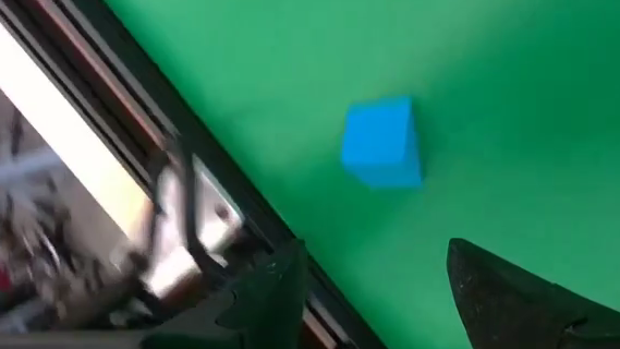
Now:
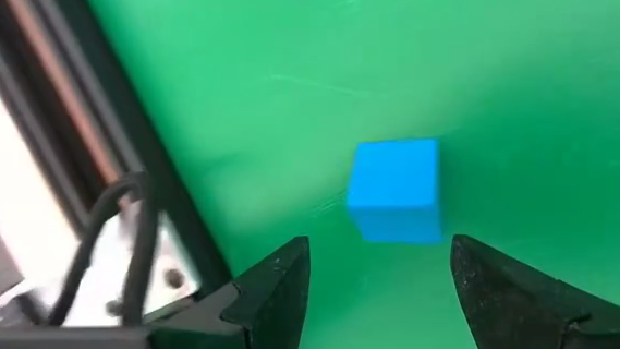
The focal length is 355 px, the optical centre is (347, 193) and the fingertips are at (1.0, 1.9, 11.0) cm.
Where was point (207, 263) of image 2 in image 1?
[246, 197]
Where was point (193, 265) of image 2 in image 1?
[235, 202]
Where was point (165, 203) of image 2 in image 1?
[197, 150]
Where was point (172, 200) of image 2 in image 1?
[203, 145]
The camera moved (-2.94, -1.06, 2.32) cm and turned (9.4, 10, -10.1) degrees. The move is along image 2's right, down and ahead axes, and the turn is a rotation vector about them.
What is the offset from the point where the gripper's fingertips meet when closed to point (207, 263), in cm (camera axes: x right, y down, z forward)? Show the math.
Match in image 1: (246, 197)
Lens distortion: small
Corrected for the turn = (246, 197) rotated by (-9.4, -10, 10.1) degrees = (169, 233)
Parallax in x = 169 - 207 = -38 px
Pixels from centre = 169 - 347 = -178 px
Depth = (focal length · move right - pixels from centre · move ahead) / parallax = (355 · (-2.94) - (-178) · 2.32) / (-38) = (-1043.7 - (-412.96)) / (-38) = -630.74 / (-38) = 16.6 cm
Right of the camera = (x - centre x) · depth / focal length = (207 - 347) · 16.6 / 355 = -6.5 cm
Down from the camera = (y - centre y) · depth / focal length = (263 - 193) · 16.6 / 355 = 3.3 cm
From the fingertips = (right, down, depth) - fingertips = (-6.5, 3.3, 16.6) - (1.0, 1.9, 11.0) = (-7.5, 1.4, 5.6) cm
Between the fingers? no
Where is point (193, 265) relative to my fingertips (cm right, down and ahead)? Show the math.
Match in image 1: (235, 202)
Lens distortion: small
Corrected for the turn = (235, 202) rotated by (-9.4, -10, 10.1) degrees = (155, 236)
Parallax in x = 155 - 193 = -38 px
Pixels from centre = 155 - 347 = -192 px
Depth = (focal length · move right - pixels from centre · move ahead) / parallax = (355 · (-2.94) - (-192) · 2.32) / (-38) = (-1043.7 - (-445.44)) / (-38) = -598.26 / (-38) = 15.7 cm
Right of the camera = (x - centre x) · depth / focal length = (193 - 347) · 15.7 / 355 = -6.8 cm
Down from the camera = (y - centre y) · depth / focal length = (265 - 193) · 15.7 / 355 = 3.2 cm
From the fingertips = (right, down, depth) - fingertips = (-6.8, 3.2, 15.7) - (1.0, 1.9, 11.0) = (-7.8, 1.3, 4.7) cm
Between the fingers? no
